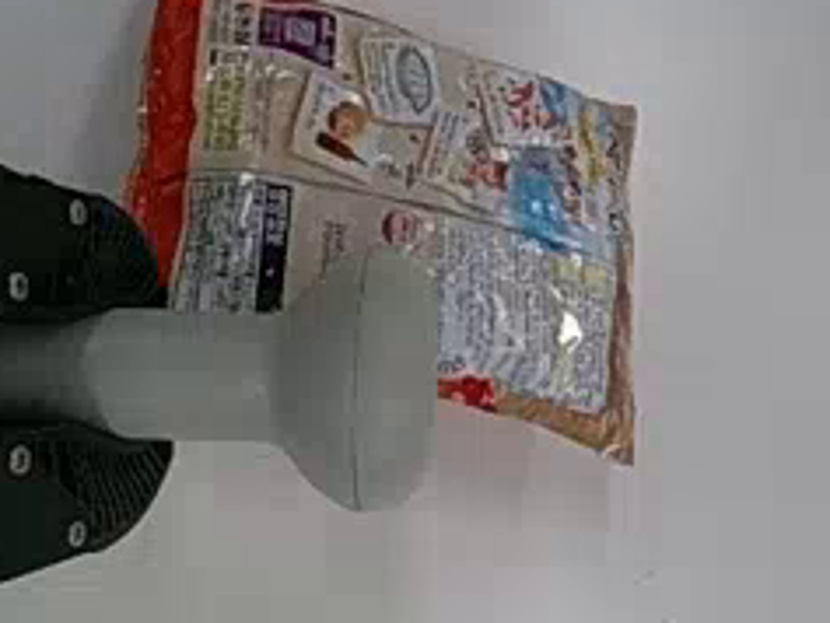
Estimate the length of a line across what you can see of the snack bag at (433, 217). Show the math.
Real size ≈ 20.4 cm
Endpoints: (143, 117), (630, 285)
Size in pixels = √((630 − 143)² + (285 − 117)²) = 515 px
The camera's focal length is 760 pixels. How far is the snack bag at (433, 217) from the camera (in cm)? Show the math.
Depth = focal length × real size ÷ size in pixels = 760 × 20.4 ÷ 515 = 30.1 cm
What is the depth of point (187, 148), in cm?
26.1
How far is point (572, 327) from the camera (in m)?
0.30
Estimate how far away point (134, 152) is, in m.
0.29
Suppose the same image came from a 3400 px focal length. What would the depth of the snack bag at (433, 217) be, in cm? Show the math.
Depth = focal length × real size ÷ size in pixels = 3400 × 20.4 ÷ 515 = 134.7 cm
